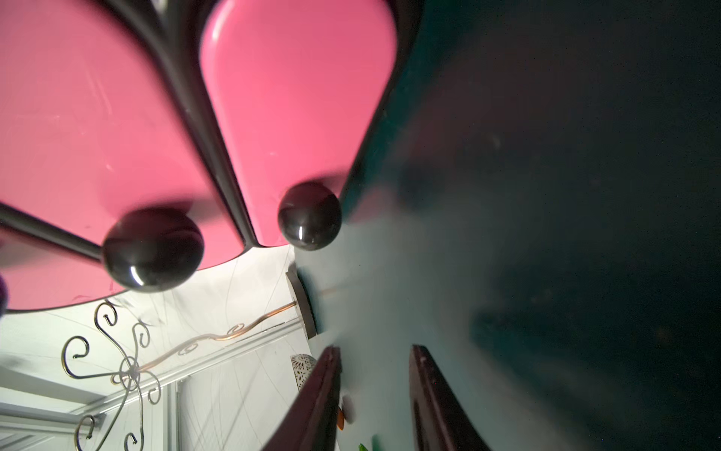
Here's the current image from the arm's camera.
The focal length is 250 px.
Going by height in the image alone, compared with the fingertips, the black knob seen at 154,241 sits higher.
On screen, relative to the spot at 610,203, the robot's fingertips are lower.
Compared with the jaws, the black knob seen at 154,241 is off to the left.
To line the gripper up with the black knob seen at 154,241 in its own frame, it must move 4 cm up.
